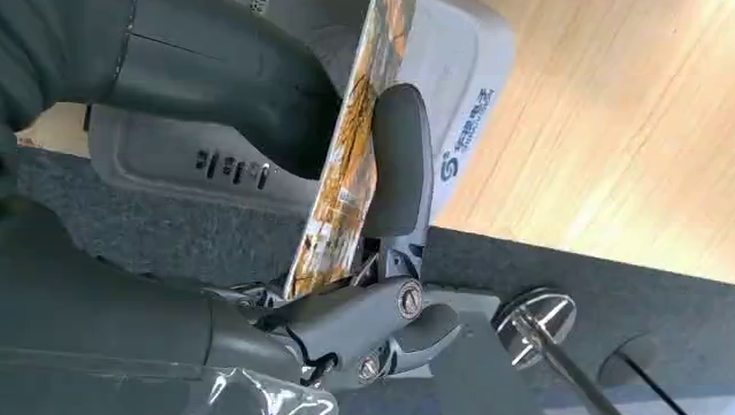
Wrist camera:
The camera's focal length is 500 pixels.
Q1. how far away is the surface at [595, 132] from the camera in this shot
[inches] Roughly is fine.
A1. 10 in.

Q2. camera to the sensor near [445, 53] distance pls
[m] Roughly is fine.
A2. 0.16 m.

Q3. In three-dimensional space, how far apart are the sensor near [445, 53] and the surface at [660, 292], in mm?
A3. 2046 mm.

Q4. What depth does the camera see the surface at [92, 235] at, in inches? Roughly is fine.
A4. 37 in.

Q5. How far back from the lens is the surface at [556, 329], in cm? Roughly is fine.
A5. 169 cm.

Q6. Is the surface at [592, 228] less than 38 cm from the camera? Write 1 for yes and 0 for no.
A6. 1

